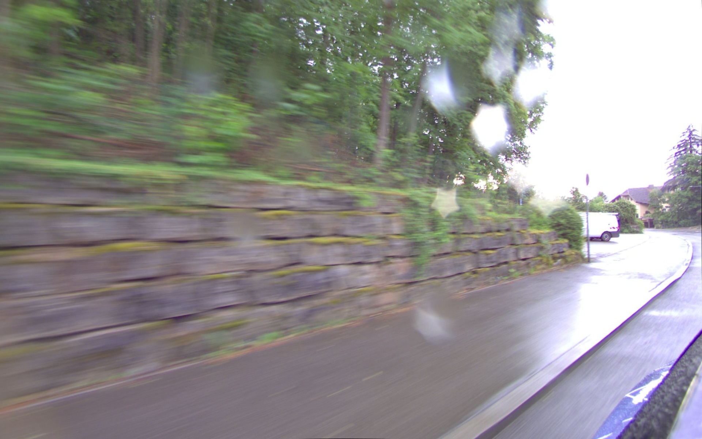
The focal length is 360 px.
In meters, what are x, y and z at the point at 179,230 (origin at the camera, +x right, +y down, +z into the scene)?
(-1.73, 0.15, 3.77)

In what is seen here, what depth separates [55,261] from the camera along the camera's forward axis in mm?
3007

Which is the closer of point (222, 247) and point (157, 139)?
point (222, 247)

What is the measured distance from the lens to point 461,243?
7.29 metres

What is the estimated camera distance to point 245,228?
4.28m

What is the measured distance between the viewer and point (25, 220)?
3038 millimetres

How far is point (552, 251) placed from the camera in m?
10.5

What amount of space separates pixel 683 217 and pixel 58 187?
108m

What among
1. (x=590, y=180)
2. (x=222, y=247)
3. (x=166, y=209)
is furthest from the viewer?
(x=590, y=180)

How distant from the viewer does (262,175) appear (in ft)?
16.2

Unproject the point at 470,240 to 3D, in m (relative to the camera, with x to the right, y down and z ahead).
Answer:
(2.58, 0.50, 7.51)

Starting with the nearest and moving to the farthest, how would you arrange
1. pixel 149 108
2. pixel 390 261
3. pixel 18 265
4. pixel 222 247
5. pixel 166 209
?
1. pixel 18 265
2. pixel 166 209
3. pixel 222 247
4. pixel 149 108
5. pixel 390 261

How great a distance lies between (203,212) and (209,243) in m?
0.46

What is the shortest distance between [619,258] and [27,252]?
50.7 ft

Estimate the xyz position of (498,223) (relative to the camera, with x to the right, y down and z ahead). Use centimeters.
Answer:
(360, 19, 860)

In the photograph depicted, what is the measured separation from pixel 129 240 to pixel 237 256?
1.08m

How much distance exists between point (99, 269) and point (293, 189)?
2.32 metres

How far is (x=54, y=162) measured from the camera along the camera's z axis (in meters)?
3.24

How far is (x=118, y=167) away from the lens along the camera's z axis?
367 centimetres

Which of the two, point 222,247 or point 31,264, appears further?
point 222,247

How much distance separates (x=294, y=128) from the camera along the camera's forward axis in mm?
5485

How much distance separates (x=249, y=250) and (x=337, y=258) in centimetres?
131

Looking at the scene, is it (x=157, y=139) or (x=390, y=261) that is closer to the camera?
(x=157, y=139)
